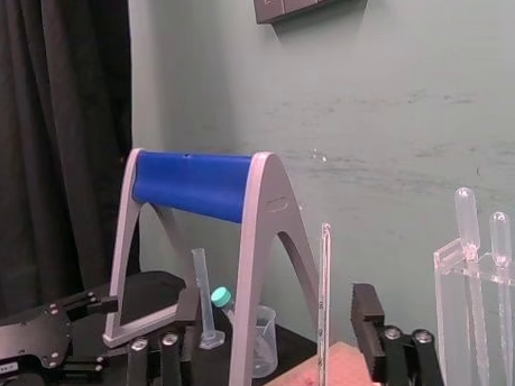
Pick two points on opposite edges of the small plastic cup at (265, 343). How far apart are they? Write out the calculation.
Physical span ≈ 8.1 cm
Endpoints: (265, 306), (265, 376)
Span in the image = 376 - 306 = 70 px
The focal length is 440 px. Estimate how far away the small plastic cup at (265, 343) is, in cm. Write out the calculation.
Distance from the camera = focal length × physical span / span in the image = 440 × 8.1 / 70 = 50.9 cm
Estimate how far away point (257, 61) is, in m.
1.003
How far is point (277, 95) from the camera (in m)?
0.966
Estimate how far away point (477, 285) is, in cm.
35.8
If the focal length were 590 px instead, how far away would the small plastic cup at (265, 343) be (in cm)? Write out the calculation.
Distance from the camera = focal length × physical span / span in the image = 590 × 8.1 / 70 = 68.3 cm
